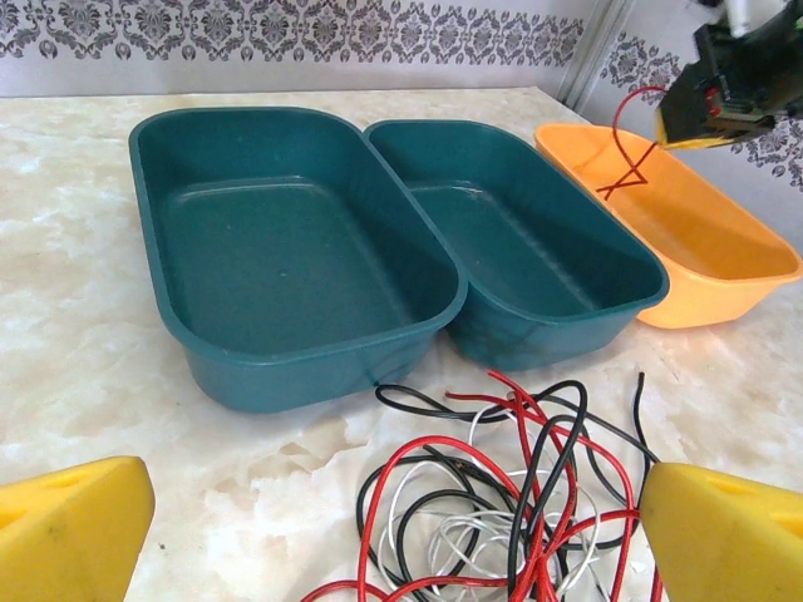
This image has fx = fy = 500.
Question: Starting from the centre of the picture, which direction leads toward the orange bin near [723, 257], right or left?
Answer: Right

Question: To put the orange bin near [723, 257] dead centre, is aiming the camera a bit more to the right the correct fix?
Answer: Yes

